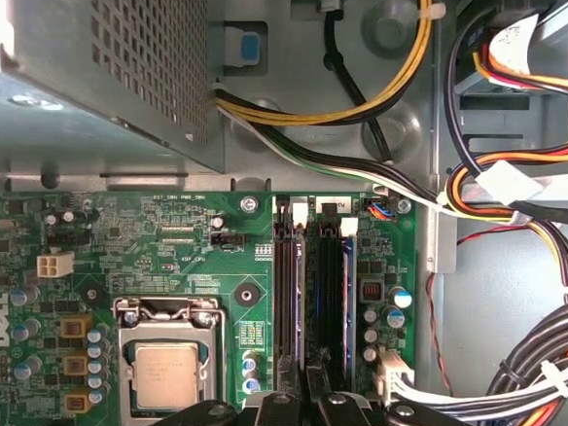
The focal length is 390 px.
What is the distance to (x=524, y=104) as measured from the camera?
186 mm

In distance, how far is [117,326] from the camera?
0.595 ft

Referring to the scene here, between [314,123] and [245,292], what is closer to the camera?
[314,123]

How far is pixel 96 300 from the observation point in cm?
18.3

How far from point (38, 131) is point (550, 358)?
0.17m

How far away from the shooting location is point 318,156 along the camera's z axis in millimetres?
178

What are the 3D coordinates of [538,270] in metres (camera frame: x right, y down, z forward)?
(0.132, 0.030, 0.199)

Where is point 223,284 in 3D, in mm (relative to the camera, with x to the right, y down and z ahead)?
(-29, 34, 183)

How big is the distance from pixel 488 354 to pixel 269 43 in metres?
0.20

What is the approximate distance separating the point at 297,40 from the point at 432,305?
5.73 inches

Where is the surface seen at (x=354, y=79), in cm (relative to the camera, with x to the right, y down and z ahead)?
(3.5, -6.6, 19.2)

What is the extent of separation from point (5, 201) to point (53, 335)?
0.07 meters

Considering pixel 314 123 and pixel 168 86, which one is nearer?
pixel 168 86

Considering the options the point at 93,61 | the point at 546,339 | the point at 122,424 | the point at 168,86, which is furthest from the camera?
the point at 122,424

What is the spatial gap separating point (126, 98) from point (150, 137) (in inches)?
0.62

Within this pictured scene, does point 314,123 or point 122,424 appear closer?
point 314,123

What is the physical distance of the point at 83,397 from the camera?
179 mm

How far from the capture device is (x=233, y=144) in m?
0.19

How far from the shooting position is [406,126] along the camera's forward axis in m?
0.19

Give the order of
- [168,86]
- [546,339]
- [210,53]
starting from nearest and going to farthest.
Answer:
[168,86] < [546,339] < [210,53]

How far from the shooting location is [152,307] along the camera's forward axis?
0.598ft

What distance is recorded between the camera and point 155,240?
0.602 feet

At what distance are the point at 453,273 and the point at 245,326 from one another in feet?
0.36
